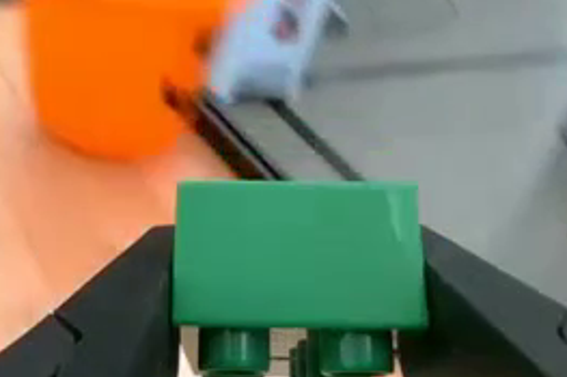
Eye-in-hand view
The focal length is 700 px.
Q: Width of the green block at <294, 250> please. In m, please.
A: 0.018 m or so.
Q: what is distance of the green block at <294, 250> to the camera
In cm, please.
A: Somewhere near 8.9 cm.
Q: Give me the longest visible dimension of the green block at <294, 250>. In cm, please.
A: 3.2 cm or so.
